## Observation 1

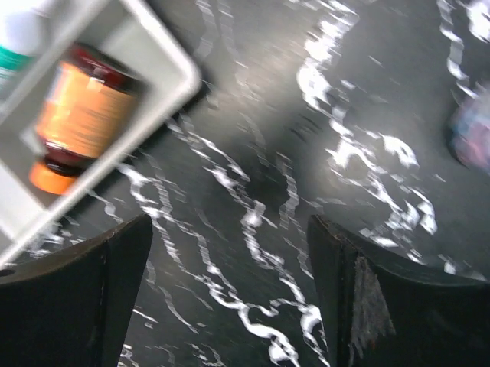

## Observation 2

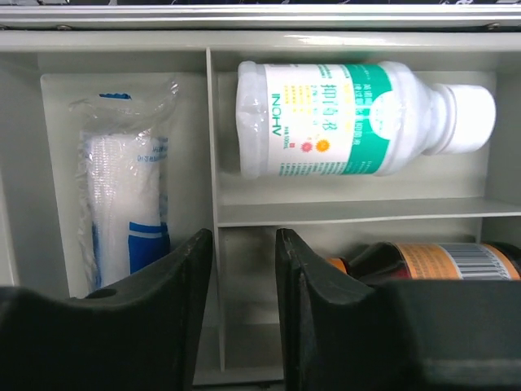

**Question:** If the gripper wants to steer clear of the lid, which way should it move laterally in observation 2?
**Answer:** Left.

